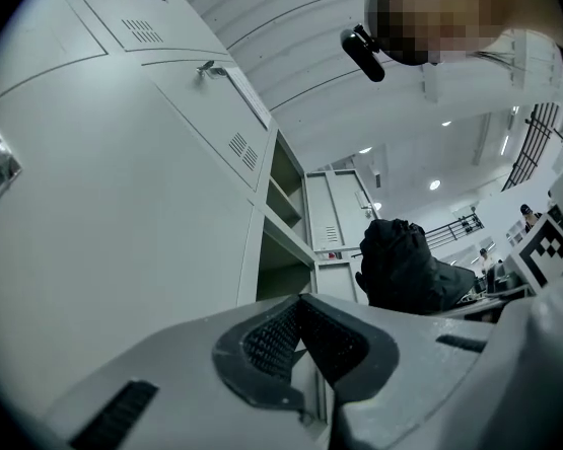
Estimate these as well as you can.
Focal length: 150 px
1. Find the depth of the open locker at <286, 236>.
327 mm
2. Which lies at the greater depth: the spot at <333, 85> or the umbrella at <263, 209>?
I can't see the umbrella here.
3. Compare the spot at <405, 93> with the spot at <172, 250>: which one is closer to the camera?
the spot at <172, 250>
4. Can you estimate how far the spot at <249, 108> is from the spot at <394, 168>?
5118 mm
